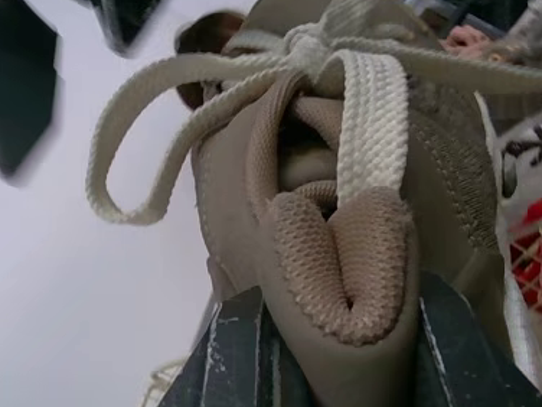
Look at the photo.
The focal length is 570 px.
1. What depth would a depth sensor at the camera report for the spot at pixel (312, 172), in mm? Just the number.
97
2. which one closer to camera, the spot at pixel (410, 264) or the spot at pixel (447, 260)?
spot at pixel (410, 264)
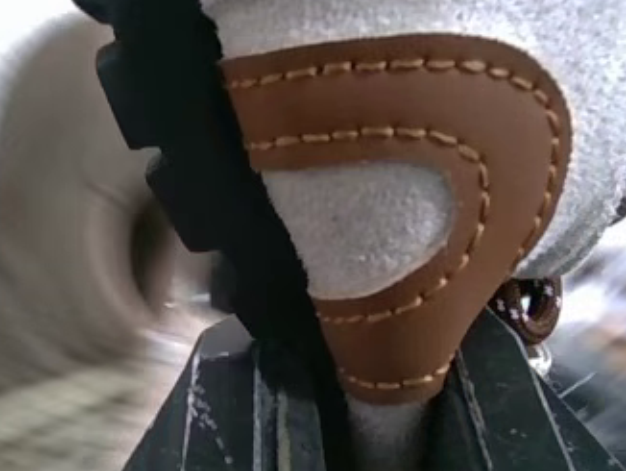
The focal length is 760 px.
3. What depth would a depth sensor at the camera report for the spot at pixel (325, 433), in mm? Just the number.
76
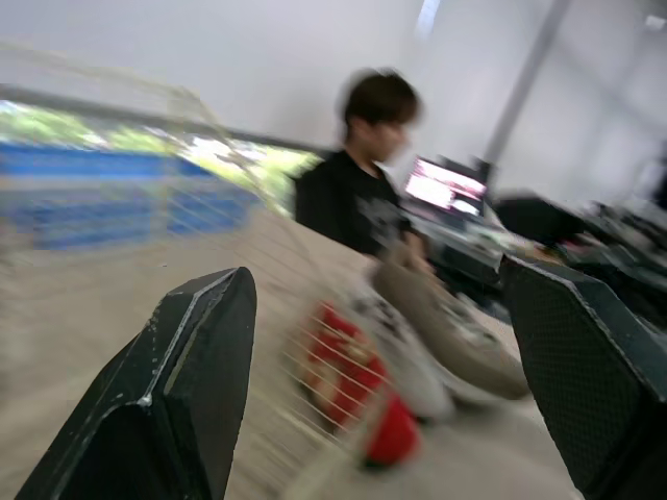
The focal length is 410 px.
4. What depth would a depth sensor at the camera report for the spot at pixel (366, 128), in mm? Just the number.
1111
